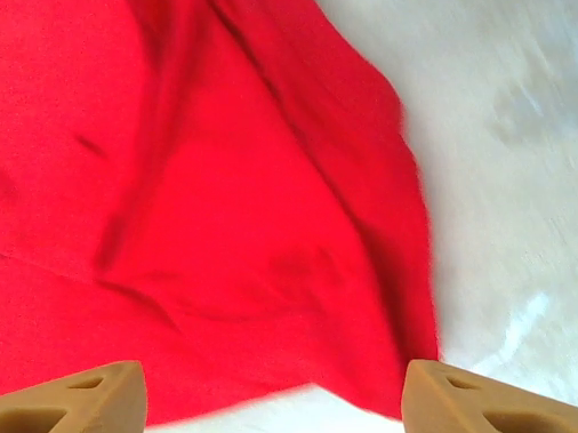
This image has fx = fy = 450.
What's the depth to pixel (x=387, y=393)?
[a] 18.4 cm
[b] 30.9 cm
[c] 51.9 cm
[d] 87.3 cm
[a] 18.4 cm
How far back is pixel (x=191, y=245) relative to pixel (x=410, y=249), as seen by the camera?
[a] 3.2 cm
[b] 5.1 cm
[a] 3.2 cm
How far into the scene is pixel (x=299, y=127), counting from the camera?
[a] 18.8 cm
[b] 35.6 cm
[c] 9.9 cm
[a] 18.8 cm
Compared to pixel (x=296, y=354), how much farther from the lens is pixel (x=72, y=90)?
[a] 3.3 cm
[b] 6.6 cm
[a] 3.3 cm
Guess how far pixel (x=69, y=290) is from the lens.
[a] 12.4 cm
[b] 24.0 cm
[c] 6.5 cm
[b] 24.0 cm
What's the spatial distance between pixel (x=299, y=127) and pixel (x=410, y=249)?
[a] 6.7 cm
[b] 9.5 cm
[a] 6.7 cm
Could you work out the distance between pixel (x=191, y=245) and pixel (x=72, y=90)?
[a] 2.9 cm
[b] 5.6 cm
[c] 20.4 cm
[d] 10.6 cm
[d] 10.6 cm
